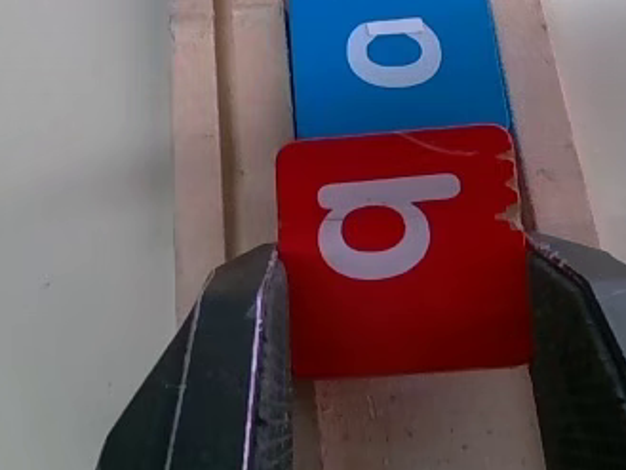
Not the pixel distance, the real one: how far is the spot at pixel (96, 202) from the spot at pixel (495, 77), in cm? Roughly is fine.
6 centimetres.
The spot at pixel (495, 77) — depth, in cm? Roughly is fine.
11 centimetres.
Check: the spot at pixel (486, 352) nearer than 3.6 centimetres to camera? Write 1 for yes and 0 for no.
0
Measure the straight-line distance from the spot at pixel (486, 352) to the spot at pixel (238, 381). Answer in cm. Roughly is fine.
3 centimetres.
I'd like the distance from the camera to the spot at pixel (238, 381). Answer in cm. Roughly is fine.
7 centimetres.
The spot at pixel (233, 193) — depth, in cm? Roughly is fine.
11 centimetres.
